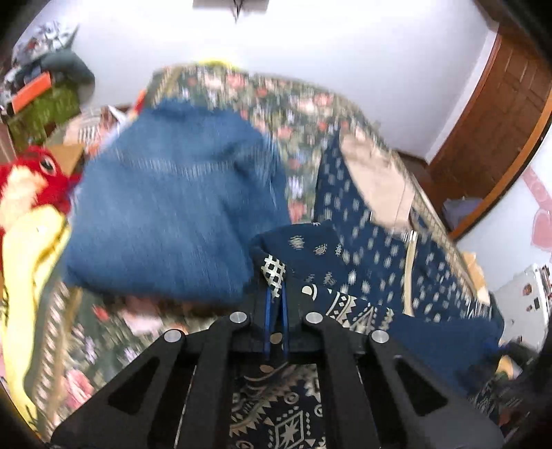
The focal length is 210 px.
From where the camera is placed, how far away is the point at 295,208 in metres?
0.278

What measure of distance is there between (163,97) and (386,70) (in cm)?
142.1

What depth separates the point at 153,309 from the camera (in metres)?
0.196

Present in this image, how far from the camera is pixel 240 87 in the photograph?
0.420 meters

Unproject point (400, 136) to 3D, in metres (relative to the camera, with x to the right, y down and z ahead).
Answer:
(1.086, -0.751, 1.505)

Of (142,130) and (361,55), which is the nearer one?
(142,130)

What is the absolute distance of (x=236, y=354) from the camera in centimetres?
6.4

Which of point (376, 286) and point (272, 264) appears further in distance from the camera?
point (376, 286)

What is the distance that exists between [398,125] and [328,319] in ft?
6.134

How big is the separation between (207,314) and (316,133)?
0.390 metres

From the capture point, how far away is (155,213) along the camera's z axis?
0.467 ft

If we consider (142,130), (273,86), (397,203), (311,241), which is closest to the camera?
(311,241)

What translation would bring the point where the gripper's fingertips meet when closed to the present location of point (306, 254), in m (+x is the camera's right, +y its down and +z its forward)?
(0.023, -0.012, 0.020)

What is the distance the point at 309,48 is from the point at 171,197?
1.244 metres

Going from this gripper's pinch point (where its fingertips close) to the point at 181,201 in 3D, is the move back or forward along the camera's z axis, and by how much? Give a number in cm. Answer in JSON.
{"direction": "forward", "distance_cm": 3.0}

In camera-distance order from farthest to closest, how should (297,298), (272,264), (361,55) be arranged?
1. (361,55)
2. (272,264)
3. (297,298)

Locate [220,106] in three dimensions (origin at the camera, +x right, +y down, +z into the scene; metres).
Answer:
(-0.107, -0.229, 0.365)

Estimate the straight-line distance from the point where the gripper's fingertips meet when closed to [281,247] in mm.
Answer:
25

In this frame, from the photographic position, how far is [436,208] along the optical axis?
1.355m

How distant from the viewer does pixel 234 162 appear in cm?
19.5

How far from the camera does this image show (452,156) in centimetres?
138.9

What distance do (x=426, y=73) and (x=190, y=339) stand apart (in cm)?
188.3

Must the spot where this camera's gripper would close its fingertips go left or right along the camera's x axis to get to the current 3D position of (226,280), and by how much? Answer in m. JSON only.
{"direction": "left", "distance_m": 0.036}

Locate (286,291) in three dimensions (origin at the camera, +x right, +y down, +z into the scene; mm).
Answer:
(5, 33, 98)

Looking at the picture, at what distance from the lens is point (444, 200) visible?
1.462m

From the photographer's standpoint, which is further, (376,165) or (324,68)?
(324,68)

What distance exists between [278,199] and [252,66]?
3.790 feet
